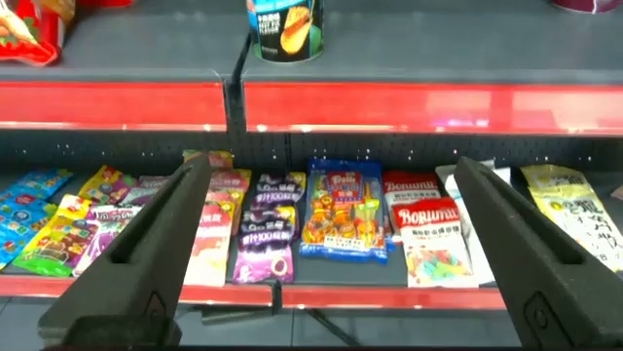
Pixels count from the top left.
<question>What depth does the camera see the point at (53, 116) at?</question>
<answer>28.0 cm.</answer>
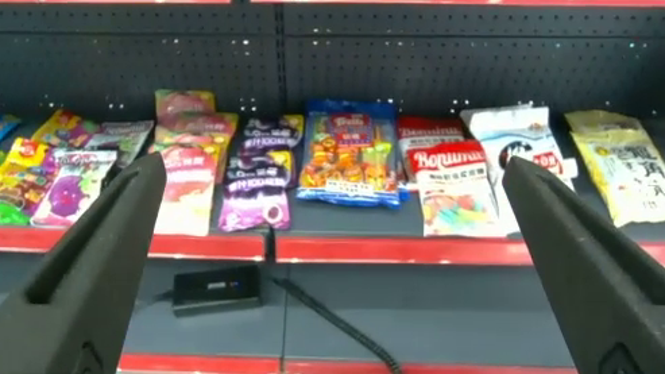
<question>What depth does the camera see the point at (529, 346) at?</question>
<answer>96.8 cm.</answer>
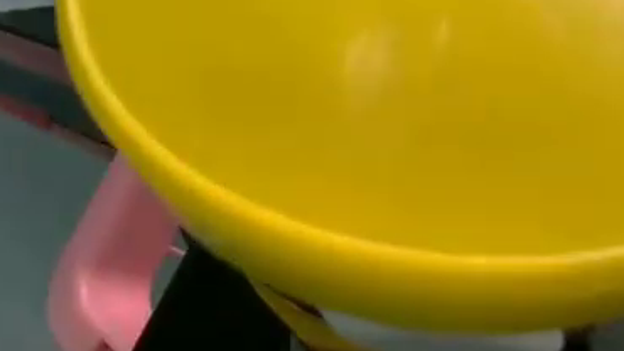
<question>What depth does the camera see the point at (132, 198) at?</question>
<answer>15.8 cm.</answer>
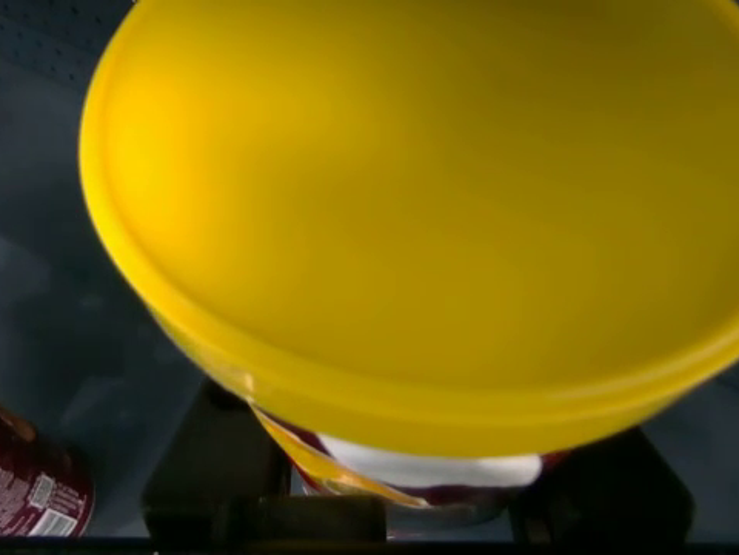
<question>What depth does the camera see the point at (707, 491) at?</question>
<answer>26.5 cm.</answer>
